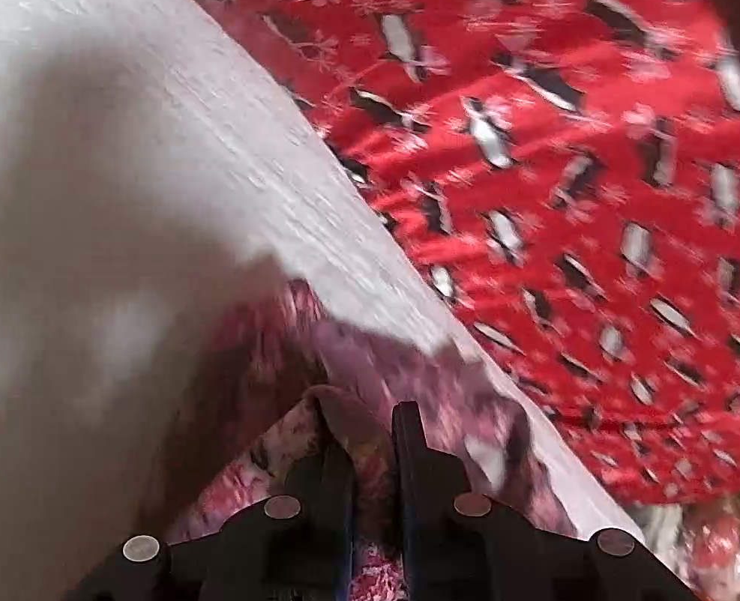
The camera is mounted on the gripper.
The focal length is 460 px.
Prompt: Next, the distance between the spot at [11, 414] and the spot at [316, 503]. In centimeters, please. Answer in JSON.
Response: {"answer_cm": 15.7}

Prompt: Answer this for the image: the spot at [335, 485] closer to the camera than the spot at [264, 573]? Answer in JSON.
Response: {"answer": false}

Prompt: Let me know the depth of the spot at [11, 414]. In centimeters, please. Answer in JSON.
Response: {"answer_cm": 14.9}

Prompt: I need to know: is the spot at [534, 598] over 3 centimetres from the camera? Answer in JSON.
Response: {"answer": true}

